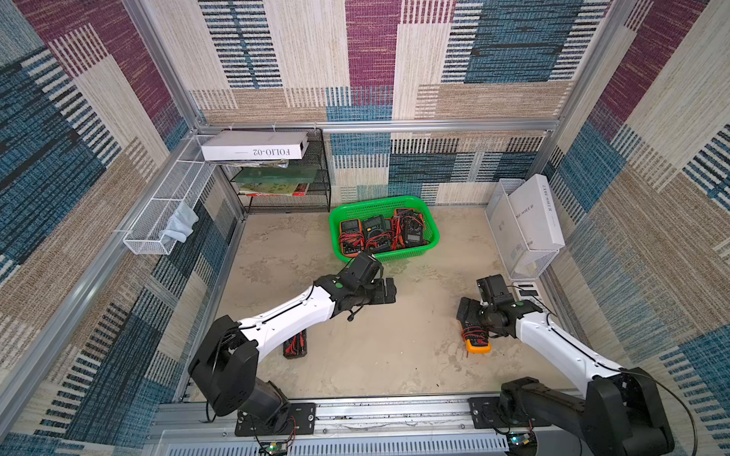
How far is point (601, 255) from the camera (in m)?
0.827
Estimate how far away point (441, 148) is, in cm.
106.1
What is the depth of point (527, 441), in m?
0.724
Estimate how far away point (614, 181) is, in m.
0.771
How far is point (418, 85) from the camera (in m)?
0.873
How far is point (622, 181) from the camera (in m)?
0.749
